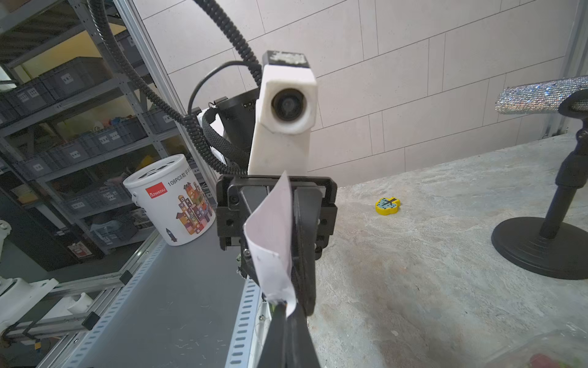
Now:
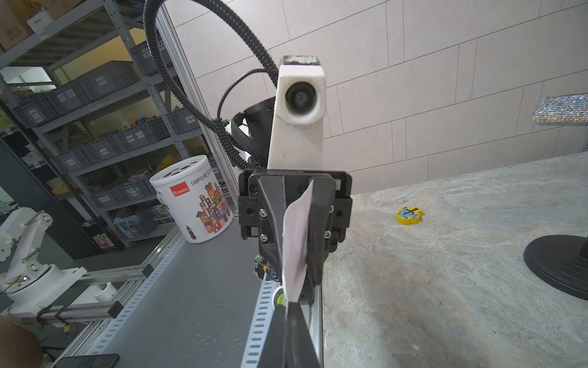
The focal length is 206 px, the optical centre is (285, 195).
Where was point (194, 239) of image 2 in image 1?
[174, 242]
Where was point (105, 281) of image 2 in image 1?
[79, 292]
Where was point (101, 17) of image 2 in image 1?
[64, 10]
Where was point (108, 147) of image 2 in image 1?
[79, 150]
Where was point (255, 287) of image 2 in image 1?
[239, 286]
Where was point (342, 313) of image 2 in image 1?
[325, 305]
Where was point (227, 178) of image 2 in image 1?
[207, 177]
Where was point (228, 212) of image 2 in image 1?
[210, 212]
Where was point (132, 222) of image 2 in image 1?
[111, 228]
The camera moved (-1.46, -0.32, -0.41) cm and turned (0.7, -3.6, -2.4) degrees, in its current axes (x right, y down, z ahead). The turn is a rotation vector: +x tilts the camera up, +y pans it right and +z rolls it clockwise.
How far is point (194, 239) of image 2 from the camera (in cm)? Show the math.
Match in image 1: (174, 242)
Lens distortion: small
Corrected for the turn = (174, 242) rotated by (-0.7, 3.6, 2.4) degrees = (188, 239)
Shift in x = 188 - 194 = -6 px, too small to triangulate
Depth ≈ 67.8 cm
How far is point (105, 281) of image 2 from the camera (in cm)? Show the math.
Match in image 1: (79, 292)
Lens distortion: small, but non-square pixels can throw off triangulation
Depth ≈ 66.9 cm
